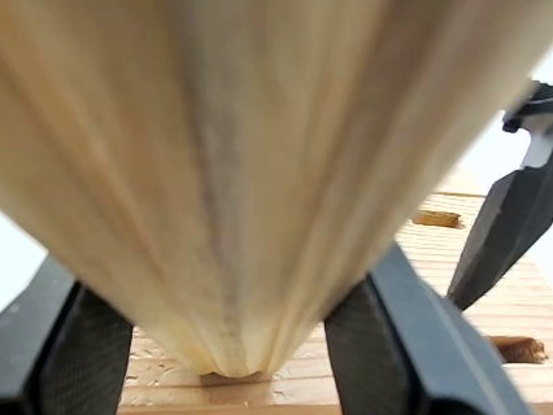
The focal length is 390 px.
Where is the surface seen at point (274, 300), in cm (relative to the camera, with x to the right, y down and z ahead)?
(0.0, 1.6, 6.8)

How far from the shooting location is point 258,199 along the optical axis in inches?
2.08

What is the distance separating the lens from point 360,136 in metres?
0.047

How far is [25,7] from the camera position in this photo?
0.034 meters

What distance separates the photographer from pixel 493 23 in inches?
1.57

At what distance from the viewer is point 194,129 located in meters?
0.044

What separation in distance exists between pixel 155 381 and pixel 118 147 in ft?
0.352

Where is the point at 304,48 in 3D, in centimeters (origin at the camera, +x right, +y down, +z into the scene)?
(0.3, -1.6, 3.9)

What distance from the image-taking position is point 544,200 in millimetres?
142

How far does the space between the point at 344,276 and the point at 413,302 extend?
1.1 cm

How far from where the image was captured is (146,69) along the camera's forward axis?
0.127 ft

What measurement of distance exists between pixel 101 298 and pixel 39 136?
3.5 centimetres

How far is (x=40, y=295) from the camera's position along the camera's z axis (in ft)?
0.203

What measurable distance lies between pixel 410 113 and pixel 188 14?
2.6 centimetres

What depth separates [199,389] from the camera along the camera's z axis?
12.9cm

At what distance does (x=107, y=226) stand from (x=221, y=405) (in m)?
0.095

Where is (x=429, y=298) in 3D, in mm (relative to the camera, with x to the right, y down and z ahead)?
(24, 15, 66)
